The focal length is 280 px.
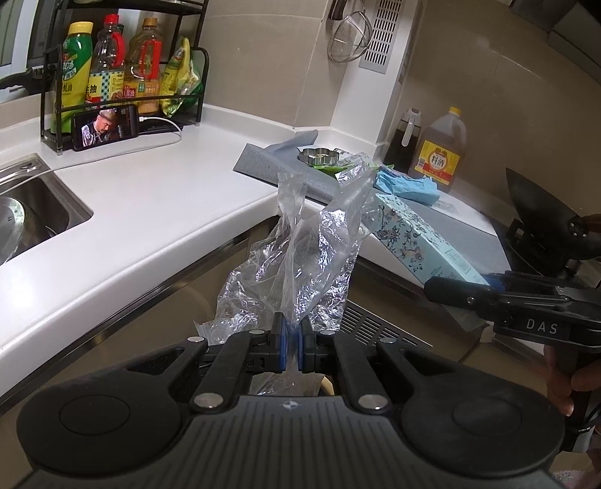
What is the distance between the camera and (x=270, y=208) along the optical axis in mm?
416

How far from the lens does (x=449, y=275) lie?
0.624 ft

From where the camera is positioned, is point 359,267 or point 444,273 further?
point 359,267

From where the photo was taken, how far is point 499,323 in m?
0.138

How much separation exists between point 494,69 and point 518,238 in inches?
21.39

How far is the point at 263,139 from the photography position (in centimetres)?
64.4

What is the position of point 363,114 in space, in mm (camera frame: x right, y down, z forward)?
(202, -395, 723)

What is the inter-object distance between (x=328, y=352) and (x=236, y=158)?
0.485 metres

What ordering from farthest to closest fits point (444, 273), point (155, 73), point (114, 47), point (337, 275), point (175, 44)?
point (175, 44) > point (155, 73) > point (114, 47) > point (444, 273) > point (337, 275)

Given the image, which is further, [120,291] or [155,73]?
[155,73]

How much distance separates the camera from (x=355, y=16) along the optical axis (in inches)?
19.15

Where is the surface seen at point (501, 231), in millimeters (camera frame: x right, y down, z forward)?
(535, -52, 578)

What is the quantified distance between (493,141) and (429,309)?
0.675 metres

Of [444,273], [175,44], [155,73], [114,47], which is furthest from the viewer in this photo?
[175,44]

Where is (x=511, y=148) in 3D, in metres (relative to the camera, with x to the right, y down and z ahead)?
(0.698, -0.333, 0.654)

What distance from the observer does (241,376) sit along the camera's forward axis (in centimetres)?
7.3

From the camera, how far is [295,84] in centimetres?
55.9

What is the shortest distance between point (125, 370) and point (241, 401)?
3.6 cm

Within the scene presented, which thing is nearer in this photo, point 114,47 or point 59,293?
point 59,293

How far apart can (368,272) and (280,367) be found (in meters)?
0.347

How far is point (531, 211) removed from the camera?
0.446m

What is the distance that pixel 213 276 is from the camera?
14.88 inches

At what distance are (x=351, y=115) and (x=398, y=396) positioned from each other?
81.4 centimetres
